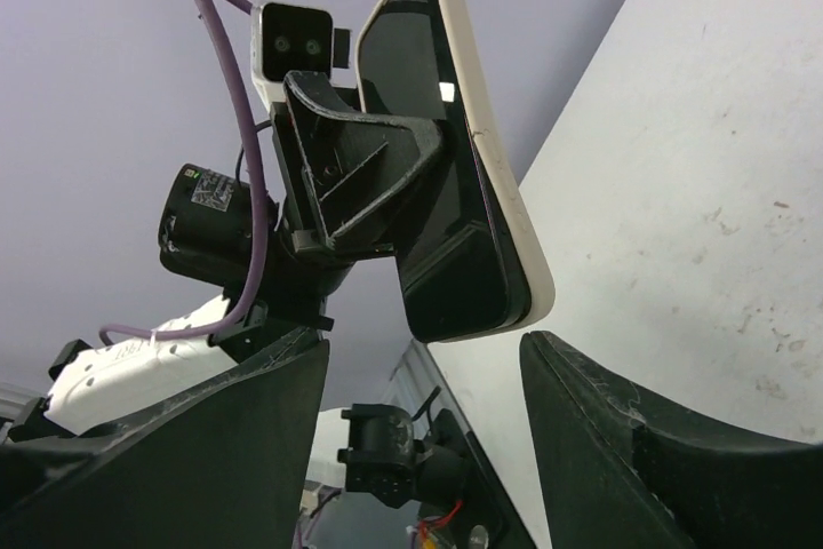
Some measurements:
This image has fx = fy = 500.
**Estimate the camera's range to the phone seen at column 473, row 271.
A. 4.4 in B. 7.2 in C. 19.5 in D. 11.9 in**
B. 7.2 in

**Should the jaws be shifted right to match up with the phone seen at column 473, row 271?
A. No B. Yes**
B. Yes

